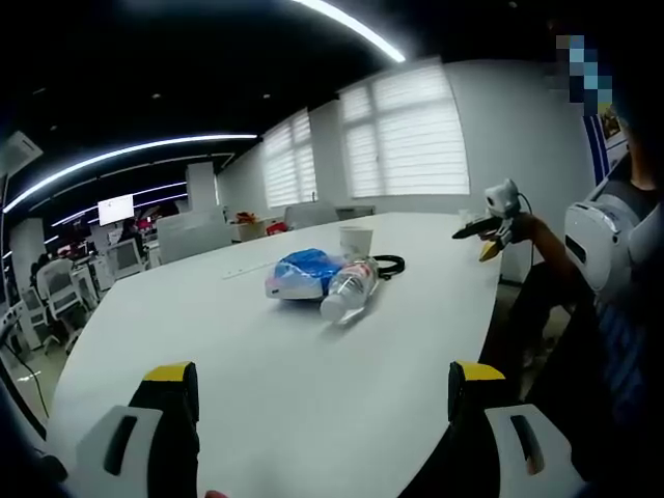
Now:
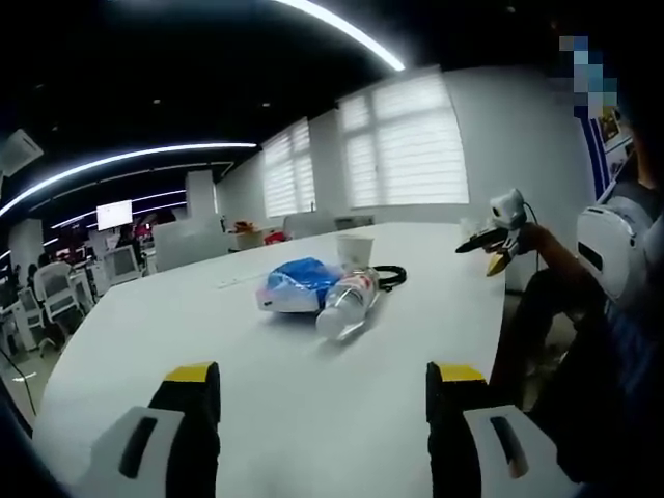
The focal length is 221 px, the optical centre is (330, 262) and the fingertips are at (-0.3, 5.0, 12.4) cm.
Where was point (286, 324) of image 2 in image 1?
[292, 310]
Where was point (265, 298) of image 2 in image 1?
[273, 286]
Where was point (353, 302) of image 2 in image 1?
[354, 289]
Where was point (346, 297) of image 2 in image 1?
[347, 285]
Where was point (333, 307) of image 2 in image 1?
[336, 294]
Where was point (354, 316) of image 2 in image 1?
[355, 303]
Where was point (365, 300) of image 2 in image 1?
[365, 288]
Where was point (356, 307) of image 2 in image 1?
[356, 294]
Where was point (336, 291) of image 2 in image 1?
[338, 279]
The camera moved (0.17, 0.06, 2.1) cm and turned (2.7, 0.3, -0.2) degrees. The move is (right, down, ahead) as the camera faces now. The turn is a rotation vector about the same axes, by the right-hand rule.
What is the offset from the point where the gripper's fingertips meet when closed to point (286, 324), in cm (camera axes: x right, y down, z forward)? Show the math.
In image 1: (292, 310)
Lens distortion: small
Without the rotation = (292, 310) rotated by (-2.7, -0.3, 0.2) degrees = (290, 321)
Shift in x = 290 - 286 = 4 px, too small to triangulate
Depth: about 32.4 cm
Right of the camera: about -6.7 cm
Down from the camera: about 9.4 cm
Offset = (right, down, depth) - fingertips = (-6.7, 9.4, 32.4) - (-0.3, 5.0, 12.4) = (-6.4, 4.4, 20.0) cm
Between the fingers? no
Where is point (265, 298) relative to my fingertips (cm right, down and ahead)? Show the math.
In image 1: (273, 286)
Lens distortion: small
Without the rotation = (273, 286) rotated by (-2.7, -0.3, 0.2) degrees = (271, 296)
Shift in x = 271 - 265 = 6 px, too small to triangulate
Depth: about 30.8 cm
Right of the camera: about -9.5 cm
Down from the camera: about 5.2 cm
Offset = (right, down, depth) - fingertips = (-9.5, 5.2, 30.8) - (-0.3, 5.0, 12.4) = (-9.2, 0.2, 18.4) cm
Between the fingers? no
